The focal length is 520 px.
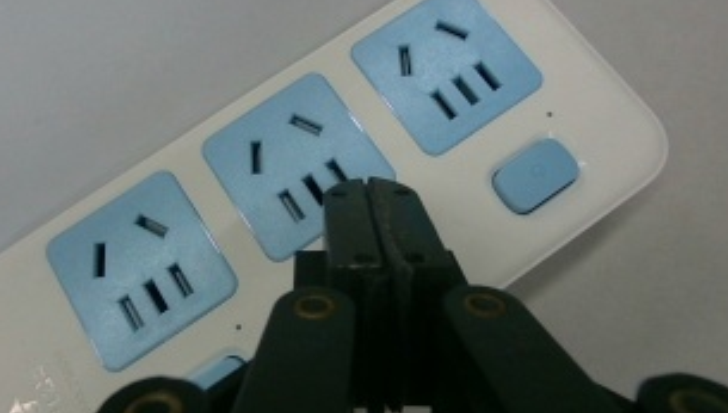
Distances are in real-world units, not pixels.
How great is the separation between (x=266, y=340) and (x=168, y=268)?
58mm

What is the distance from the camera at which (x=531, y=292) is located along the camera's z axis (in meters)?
0.14

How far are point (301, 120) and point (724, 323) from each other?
0.12 metres

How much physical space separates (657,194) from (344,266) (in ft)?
0.37

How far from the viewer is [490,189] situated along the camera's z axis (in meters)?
0.12

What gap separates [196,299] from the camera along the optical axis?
0.11 meters

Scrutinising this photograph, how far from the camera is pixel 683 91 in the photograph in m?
0.16

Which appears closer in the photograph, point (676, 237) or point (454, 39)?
point (454, 39)

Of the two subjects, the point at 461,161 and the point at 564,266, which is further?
the point at 564,266

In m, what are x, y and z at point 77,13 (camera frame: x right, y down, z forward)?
(-0.094, -0.063, 0.160)

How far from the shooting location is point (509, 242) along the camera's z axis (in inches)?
4.57

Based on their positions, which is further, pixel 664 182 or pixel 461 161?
pixel 664 182

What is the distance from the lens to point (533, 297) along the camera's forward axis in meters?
0.14

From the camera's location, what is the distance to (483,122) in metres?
0.12

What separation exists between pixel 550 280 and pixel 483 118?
0.05 meters

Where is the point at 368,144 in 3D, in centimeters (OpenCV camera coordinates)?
(0.1, -1.4, 12.0)

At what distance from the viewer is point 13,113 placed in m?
0.15
